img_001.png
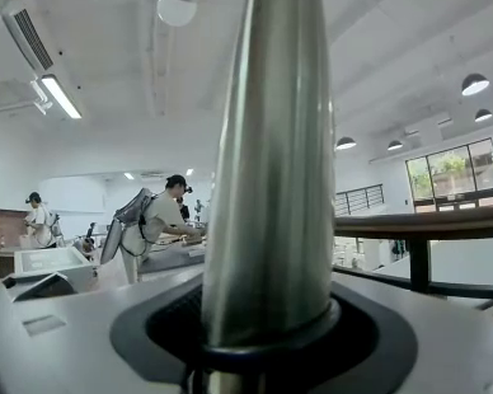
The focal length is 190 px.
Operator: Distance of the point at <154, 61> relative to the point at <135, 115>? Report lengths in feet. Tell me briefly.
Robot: Roughly 6.0 ft in a straight line.
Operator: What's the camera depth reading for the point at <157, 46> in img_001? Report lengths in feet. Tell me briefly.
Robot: Maybe 6.5 ft.
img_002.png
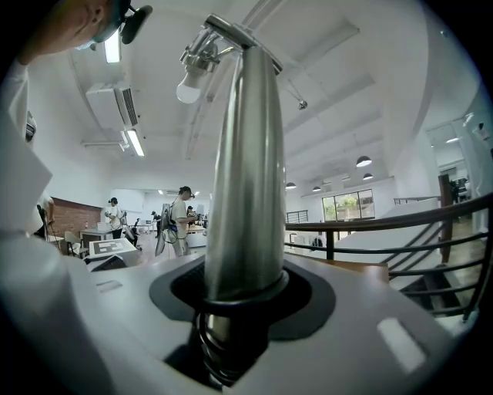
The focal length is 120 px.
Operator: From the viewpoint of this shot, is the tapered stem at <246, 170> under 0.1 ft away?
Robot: no
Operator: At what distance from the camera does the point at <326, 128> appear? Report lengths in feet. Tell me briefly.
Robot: Looks like 9.9 ft.
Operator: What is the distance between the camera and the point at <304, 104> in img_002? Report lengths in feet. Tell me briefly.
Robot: That's 5.1 ft.
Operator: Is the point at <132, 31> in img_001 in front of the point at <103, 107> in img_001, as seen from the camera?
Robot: yes
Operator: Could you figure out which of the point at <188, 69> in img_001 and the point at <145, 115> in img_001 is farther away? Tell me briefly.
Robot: That would be the point at <145, 115> in img_001.
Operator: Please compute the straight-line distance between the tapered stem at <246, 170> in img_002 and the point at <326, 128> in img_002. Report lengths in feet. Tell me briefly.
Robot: Somewhere around 14.6 ft.
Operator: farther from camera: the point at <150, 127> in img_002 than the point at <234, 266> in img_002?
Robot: yes
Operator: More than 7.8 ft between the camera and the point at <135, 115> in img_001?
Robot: yes
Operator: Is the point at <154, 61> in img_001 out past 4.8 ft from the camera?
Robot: yes
